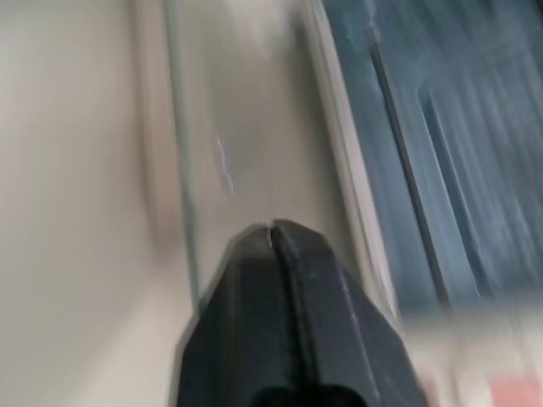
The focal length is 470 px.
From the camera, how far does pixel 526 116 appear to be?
28.8cm

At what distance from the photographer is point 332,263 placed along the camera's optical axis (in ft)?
0.236

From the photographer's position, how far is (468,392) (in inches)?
9.43

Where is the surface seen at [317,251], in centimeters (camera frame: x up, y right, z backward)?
(-0.8, 0.7, -7.4)

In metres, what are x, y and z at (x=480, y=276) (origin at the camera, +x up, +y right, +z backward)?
(-0.041, 0.117, -0.268)

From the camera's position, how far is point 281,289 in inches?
2.69

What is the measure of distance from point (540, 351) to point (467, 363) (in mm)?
34

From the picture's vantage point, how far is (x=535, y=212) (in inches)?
10.66

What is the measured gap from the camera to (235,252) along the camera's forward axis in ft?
0.251

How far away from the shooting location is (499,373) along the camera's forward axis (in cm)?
23.4

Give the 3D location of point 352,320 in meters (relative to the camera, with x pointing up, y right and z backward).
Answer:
(-0.016, 0.011, -0.064)

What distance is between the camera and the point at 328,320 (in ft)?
0.206

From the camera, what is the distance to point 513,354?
232 millimetres
